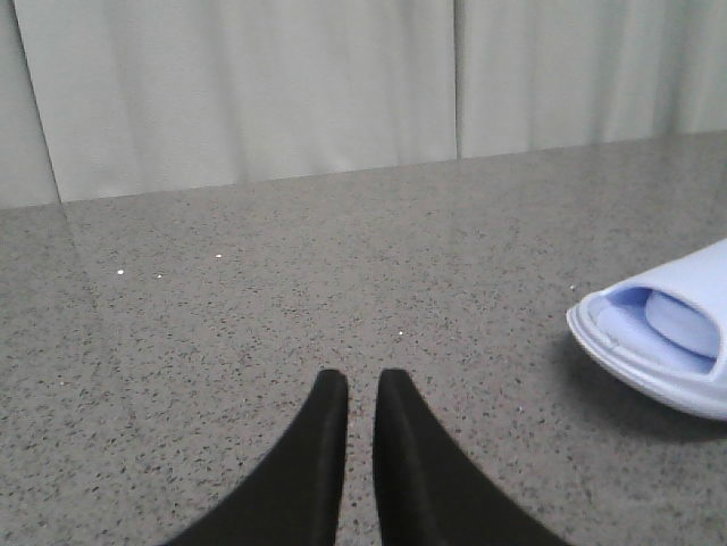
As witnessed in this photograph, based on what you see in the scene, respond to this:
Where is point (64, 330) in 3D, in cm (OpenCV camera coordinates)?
(-19.0, 5.1, 35.8)

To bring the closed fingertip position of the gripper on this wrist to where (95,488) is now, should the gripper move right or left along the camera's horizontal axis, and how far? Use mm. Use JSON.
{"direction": "left", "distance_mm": 114}

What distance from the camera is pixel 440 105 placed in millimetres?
630

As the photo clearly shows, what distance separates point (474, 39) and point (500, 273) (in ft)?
1.050

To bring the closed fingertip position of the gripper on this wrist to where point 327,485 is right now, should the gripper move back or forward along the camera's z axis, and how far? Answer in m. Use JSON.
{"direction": "back", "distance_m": 0.044}

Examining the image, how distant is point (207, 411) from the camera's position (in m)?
0.281

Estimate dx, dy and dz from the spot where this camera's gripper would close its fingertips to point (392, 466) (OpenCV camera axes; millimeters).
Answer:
(5, 1, -28)

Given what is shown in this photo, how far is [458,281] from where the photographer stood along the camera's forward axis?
388 millimetres

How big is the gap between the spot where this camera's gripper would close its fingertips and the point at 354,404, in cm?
16.9

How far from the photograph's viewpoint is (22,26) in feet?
1.663

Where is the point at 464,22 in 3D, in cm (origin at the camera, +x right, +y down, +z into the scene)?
(10.6, -24.1, 59.7)

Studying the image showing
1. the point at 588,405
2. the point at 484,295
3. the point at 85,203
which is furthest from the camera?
the point at 85,203

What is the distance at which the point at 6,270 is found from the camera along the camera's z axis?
44.1 centimetres

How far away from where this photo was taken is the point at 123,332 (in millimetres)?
352

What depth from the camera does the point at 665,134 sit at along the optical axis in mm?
705

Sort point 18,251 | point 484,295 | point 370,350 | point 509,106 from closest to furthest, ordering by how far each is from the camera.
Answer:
point 370,350, point 484,295, point 18,251, point 509,106

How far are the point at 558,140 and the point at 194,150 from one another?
1.426 ft

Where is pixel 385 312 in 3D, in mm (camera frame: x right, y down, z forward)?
(14, 39, 357)

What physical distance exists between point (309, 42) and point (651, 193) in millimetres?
364

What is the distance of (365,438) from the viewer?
0.258m

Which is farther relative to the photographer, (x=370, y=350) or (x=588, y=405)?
(x=370, y=350)

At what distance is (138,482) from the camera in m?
0.243

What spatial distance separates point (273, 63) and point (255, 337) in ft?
1.149

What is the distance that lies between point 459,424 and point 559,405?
0.051 meters

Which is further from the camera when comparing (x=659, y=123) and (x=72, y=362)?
(x=659, y=123)

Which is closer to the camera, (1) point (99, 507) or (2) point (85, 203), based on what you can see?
(1) point (99, 507)

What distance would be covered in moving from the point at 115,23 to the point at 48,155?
146 millimetres
